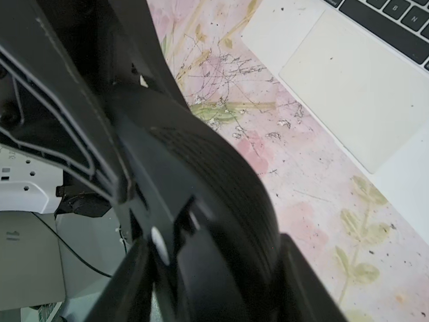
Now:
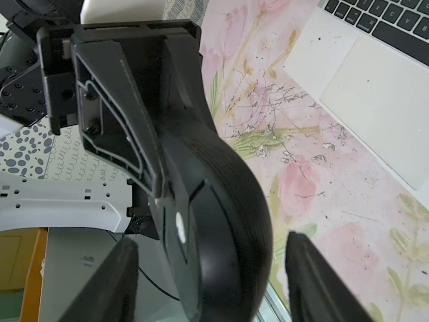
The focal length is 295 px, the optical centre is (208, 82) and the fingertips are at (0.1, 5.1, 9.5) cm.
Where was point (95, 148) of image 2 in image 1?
[16, 143]
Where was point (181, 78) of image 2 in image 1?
[132, 40]
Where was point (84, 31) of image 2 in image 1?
out of view
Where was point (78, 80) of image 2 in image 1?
out of view
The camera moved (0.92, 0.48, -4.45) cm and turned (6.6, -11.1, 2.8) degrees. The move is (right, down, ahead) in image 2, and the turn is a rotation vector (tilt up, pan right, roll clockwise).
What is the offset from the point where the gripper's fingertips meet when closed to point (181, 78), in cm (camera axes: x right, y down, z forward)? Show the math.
Same point in image 1: (132, 40)
Lens distortion: small
Corrected for the turn = (132, 40) rotated by (-6.6, 11.1, -2.8) degrees = (190, 77)
Parallax in x = 190 - 181 = 9 px, too small to triangulate
Depth by eye ≈ 16.2 cm
Right of the camera = (x - centre x) · depth / focal length = (181 - 208) · 16.2 / 295 = -1.5 cm
Down from the camera = (y - centre y) · depth / focal length = (78 - 82) · 16.2 / 295 = -0.2 cm
From the fingertips = (right, down, depth) - fingertips = (-1.5, -0.2, 16.2) - (0.1, 5.1, 9.5) = (-1.6, -5.3, 6.7) cm
Between the fingers? no
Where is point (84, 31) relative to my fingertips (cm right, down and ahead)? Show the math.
Same point in image 1: out of view, so can't triangulate
Depth by eye ≈ 16.6 cm
Right of the camera ≈ -7.0 cm
Down from the camera ≈ -2.7 cm
From the fingertips = (right, down, depth) - fingertips = (-7.0, -2.7, 16.6) - (0.1, 5.1, 9.5) = (-7.1, -7.8, 7.1) cm
Between the fingers? no
